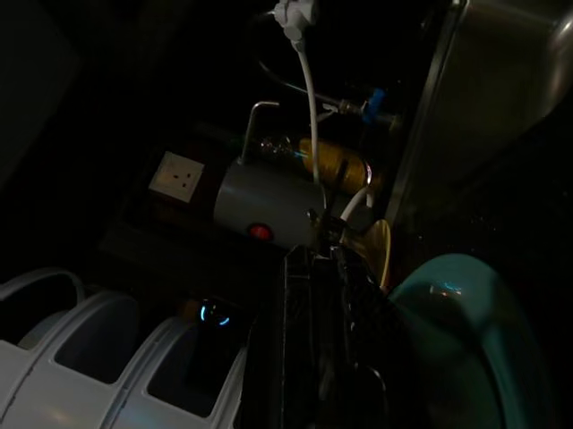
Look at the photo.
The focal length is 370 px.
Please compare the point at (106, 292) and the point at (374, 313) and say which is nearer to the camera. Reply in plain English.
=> Between the point at (106, 292) and the point at (374, 313), the one more in the foreground is the point at (374, 313).
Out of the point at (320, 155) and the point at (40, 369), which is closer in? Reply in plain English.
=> Of the point at (320, 155) and the point at (40, 369), nearest the camera position is the point at (40, 369).
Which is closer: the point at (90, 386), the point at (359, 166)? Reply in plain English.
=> In the depth comparison of the point at (90, 386) and the point at (359, 166), the closer one is the point at (90, 386).
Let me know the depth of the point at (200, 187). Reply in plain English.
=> From where the picture was taken, the point at (200, 187) is about 68.5 centimeters away.
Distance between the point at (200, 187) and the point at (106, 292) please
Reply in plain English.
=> The distance of the point at (200, 187) from the point at (106, 292) is about 26.8 centimeters.
